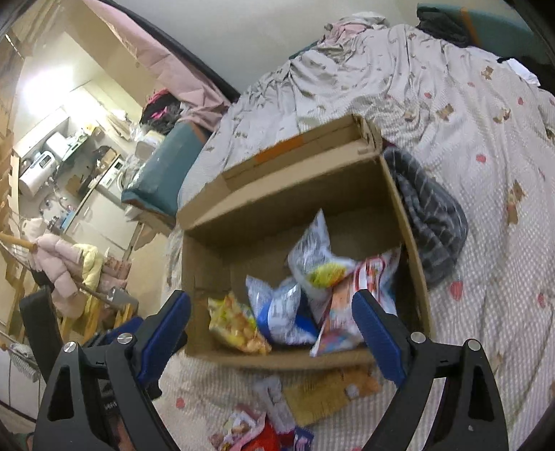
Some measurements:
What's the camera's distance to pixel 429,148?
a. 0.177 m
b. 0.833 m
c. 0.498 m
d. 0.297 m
d
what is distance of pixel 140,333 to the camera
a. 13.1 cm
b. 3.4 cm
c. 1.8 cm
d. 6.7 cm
d
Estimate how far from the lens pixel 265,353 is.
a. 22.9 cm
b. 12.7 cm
a
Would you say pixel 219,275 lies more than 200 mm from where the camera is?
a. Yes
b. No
a
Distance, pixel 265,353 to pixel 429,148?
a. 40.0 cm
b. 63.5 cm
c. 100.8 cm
a
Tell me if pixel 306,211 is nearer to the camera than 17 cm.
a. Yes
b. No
b
